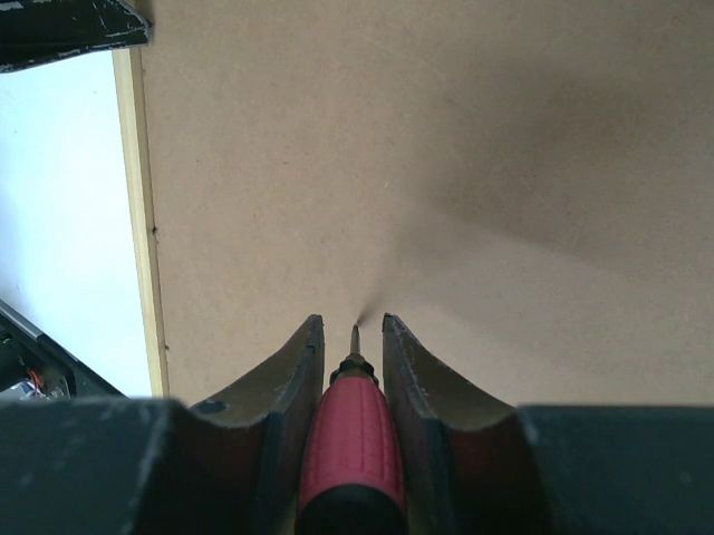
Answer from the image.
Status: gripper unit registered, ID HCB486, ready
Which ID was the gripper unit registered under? The gripper unit was registered under the ID HCB486.
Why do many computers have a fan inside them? A fan moves air through the computer to keep its parts from overheating.
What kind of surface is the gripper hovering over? A plain brown board
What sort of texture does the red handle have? Ridged lengthwise
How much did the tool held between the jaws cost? I can't tell what the tool cost from a photo.
Looking at this photo, is the spot at pixel 619,208 or the red-handled screwdriver at 348,447 farther from where the picture was taken? The spot at pixel 619,208 is more distant.
